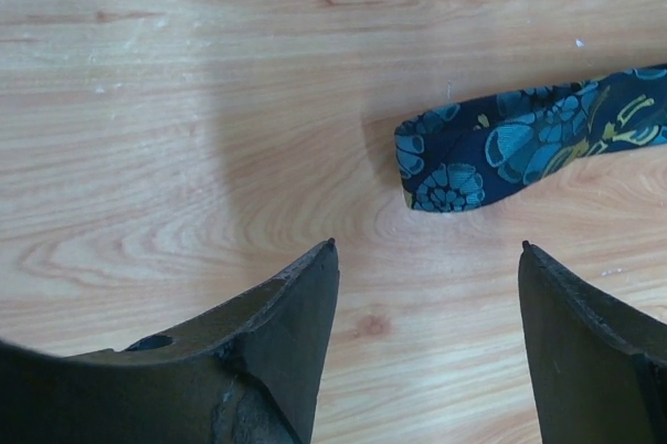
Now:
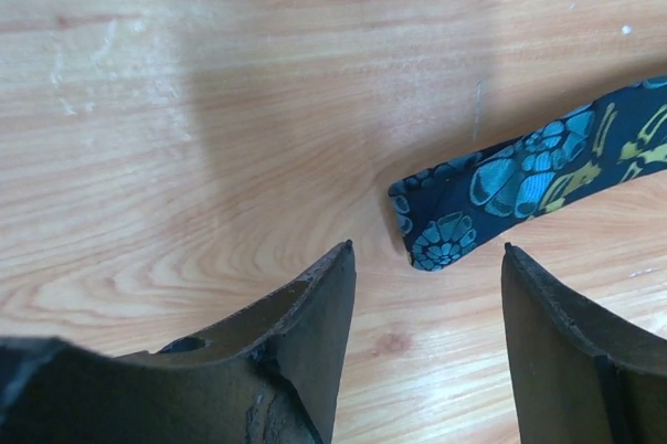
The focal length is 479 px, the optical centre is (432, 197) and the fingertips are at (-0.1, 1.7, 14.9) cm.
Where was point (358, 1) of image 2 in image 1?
[344, 10]
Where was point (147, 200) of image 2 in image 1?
[156, 171]
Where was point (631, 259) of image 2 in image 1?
[600, 257]
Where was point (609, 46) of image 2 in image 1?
[564, 57]
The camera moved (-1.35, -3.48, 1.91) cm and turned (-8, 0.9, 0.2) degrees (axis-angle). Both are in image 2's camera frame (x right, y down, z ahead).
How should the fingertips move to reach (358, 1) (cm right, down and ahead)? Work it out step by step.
Match in image 1: (344, 10)
Lens distortion: small
Without the rotation = (344, 10) rotated by (8, -0.9, -0.2) degrees = (329, -72)
Parallax in y = -72 - 1 = -73 px
Pixels from centre = -72 - 197 = -269 px
Depth = (focal length * move down - pixels from centre * move ahead) / parallax = (479 * (-3.48) - (-269) * 1.91) / (-73) = (-1666.92 - (-513.79)) / (-73) = -1153.13 / (-73) = 15.8 cm
Right of the camera = (x - centre x) * depth / focal length = (358 - 432) * 15.8 / 479 = -2.4 cm
Down from the camera = (y - centre y) * depth / focal length = (1 - 197) * 15.8 / 479 = -6.5 cm
Offset = (right, down, depth) - fingertips = (-2.4, -6.5, 15.8) - (-0.1, 1.7, 14.9) = (-2.3, -8.2, 0.9) cm
If I closed now, would that point be between the fingertips? no
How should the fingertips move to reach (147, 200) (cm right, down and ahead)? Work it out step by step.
Match in image 1: (156, 171)
Lens distortion: small
Without the rotation = (156, 171) rotated by (8, -0.9, -0.2) degrees = (141, 103)
Parallax in y = 103 - 200 = -97 px
Pixels from centre = 103 - 197 = -94 px
Depth = (focal length * move down - pixels from centre * move ahead) / parallax = (479 * (-3.48) - (-94) * 1.91) / (-97) = (-1666.92 - (-179.54)) / (-97) = -1487.38 / (-97) = 15.3 cm
Right of the camera = (x - centre x) * depth / focal length = (147 - 432) * 15.3 / 479 = -9.1 cm
Down from the camera = (y - centre y) * depth / focal length = (200 - 197) * 15.3 / 479 = 0.1 cm
Offset = (right, down, depth) - fingertips = (-9.1, 0.1, 15.3) - (-0.1, 1.7, 14.9) = (-9.0, -1.6, 0.4) cm
If I closed now, would that point be between the fingertips? no
